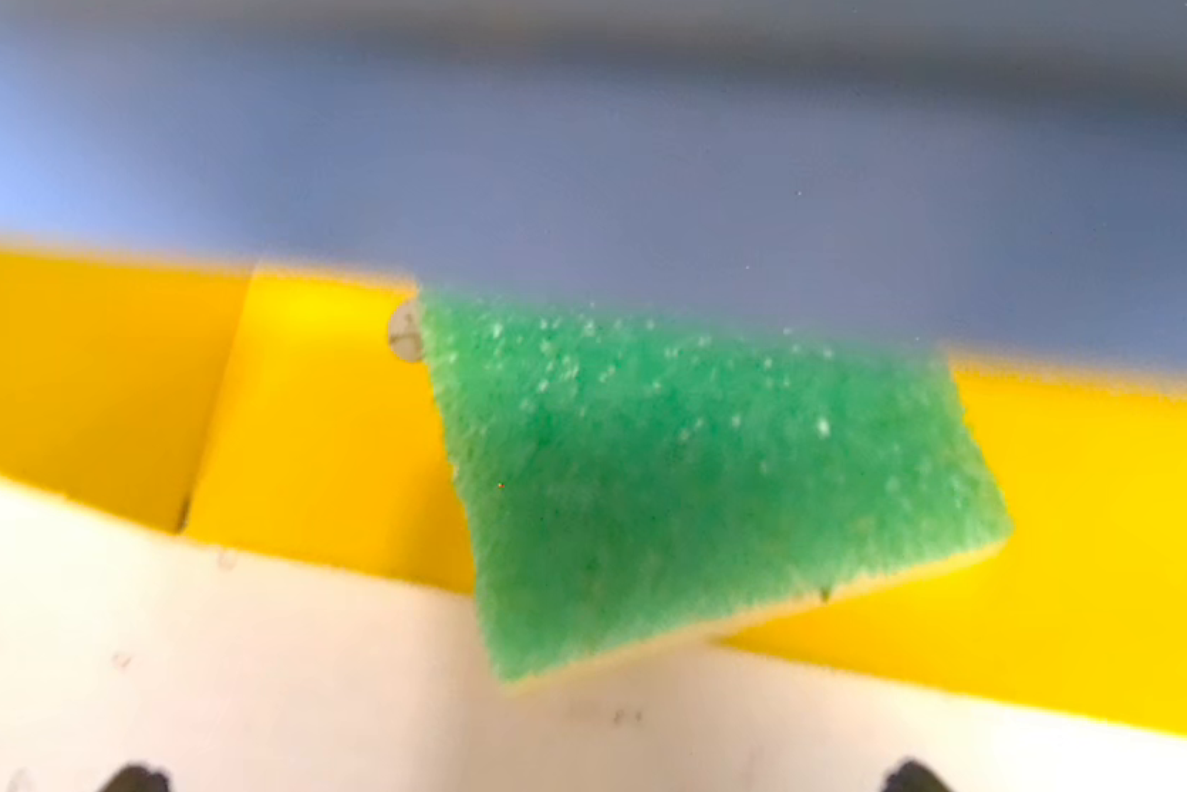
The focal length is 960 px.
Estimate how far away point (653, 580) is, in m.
0.124
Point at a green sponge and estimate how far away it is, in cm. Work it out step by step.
Pixel: (691, 478)
Edge pixels: (457, 492), (955, 387)
Apparent size = sqrt((955 - 457)**2 + (492 - 387)**2) = 509 px
Physical size ~ 6.8 cm
Distance from the camera = focal length * physical size / apparent size = 960 * 6.8 / 509 = 12.8 cm
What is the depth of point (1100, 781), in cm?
13.2
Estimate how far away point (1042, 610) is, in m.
0.132
